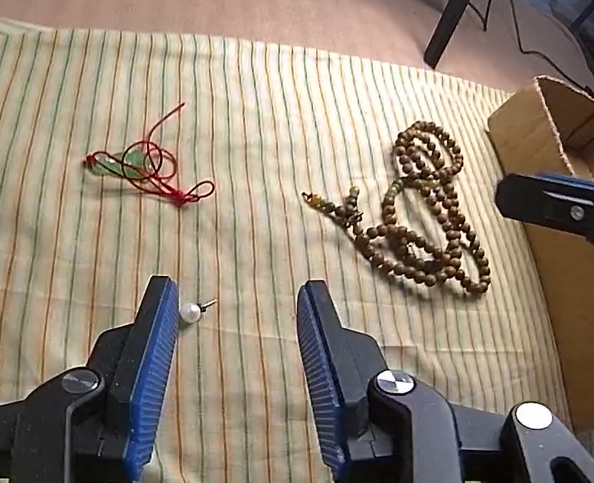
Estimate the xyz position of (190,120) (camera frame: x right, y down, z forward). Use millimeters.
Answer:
(-55, -62, 234)

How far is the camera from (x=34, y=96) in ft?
0.647

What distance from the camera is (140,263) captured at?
19.2 cm

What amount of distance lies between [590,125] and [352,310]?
333 mm

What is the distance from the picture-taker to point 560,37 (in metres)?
0.623

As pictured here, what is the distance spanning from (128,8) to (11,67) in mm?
90

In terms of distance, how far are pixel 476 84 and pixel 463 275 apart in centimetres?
21.2

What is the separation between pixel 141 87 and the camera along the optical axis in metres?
0.229

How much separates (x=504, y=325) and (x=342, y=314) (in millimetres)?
119

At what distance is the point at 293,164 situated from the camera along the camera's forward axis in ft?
0.830

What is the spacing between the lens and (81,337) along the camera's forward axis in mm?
168

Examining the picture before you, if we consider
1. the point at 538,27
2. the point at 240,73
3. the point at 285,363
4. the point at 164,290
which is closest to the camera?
the point at 164,290

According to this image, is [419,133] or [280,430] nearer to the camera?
[280,430]

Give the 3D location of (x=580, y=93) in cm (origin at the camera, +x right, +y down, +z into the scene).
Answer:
(25.5, -11.7, 34.7)

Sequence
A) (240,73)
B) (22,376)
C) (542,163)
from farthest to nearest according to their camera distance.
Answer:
(542,163) > (240,73) > (22,376)

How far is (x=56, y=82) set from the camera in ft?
0.673

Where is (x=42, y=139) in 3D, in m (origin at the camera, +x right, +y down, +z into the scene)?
(-0.117, -0.045, 0.191)

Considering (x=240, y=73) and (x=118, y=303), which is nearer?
(x=118, y=303)

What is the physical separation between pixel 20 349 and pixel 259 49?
223 mm

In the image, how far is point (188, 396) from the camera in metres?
0.179

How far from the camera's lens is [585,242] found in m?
0.263

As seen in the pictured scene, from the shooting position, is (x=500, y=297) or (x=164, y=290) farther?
(x=500, y=297)

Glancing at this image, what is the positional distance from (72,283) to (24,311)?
0.077ft
